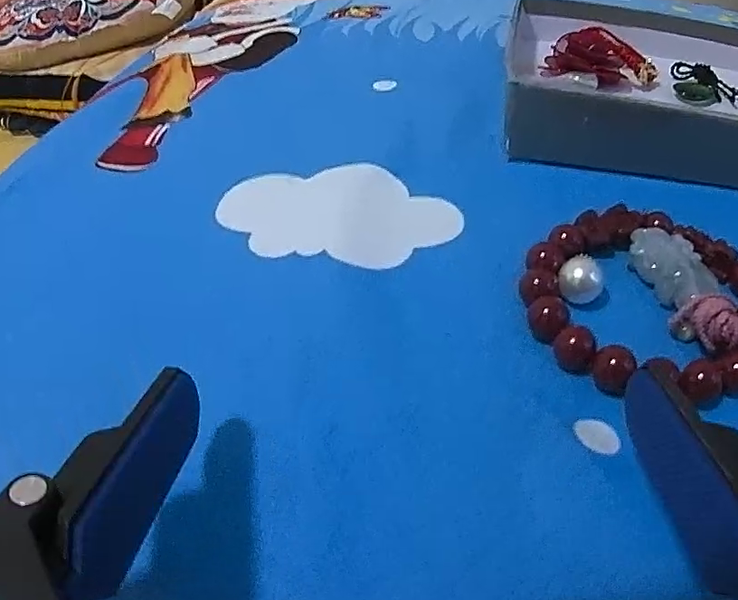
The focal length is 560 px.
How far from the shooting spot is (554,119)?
195 millimetres

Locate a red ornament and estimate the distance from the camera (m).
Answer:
(597, 57), 0.250 m

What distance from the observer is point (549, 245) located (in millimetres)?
159

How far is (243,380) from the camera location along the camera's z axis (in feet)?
0.462

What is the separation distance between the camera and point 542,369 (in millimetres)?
138

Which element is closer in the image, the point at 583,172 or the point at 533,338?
the point at 533,338

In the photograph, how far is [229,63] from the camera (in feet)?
1.022

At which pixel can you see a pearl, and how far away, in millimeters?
[581, 280], 148 millimeters

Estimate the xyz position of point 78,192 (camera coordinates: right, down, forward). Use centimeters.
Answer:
(-12.5, -4.2, 21.3)

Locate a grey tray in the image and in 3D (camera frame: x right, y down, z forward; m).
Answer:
(731, 155), at (0.143, -0.053, 0.182)

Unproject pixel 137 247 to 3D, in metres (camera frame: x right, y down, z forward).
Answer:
(-0.081, -0.016, 0.183)

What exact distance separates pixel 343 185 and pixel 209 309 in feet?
0.246

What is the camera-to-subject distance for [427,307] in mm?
157

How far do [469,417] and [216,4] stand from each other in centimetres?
42.9

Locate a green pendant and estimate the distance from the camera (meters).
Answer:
[698, 90], 0.247 meters

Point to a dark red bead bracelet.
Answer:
(655, 304)

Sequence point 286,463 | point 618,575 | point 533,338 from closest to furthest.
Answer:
1. point 618,575
2. point 286,463
3. point 533,338

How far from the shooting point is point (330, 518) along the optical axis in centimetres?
11.3

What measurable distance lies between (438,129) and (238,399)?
15.3 cm

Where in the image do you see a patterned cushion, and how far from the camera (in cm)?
[88,12], 60.1 cm

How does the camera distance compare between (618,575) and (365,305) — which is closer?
(618,575)

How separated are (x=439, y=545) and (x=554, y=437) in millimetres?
38

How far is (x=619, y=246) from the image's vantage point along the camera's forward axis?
0.167 metres
